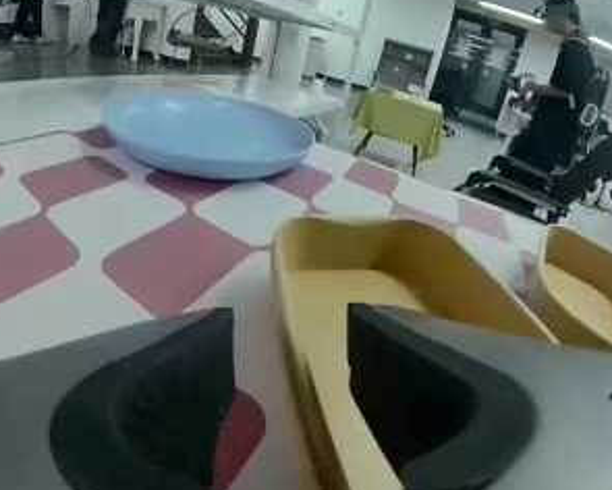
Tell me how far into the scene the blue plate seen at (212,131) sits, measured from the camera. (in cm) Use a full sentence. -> From the viewpoint of this photo, the blue plate seen at (212,131) is 37.6 cm away.
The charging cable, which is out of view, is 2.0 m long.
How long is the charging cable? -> 2.0 m
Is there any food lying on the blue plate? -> No, none visible
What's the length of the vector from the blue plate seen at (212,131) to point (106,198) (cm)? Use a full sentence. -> A straight line from the blue plate seen at (212,131) to point (106,198) would be 19.4 cm long.
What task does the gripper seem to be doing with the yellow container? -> Grasping its edge
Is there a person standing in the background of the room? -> Yes, on the right
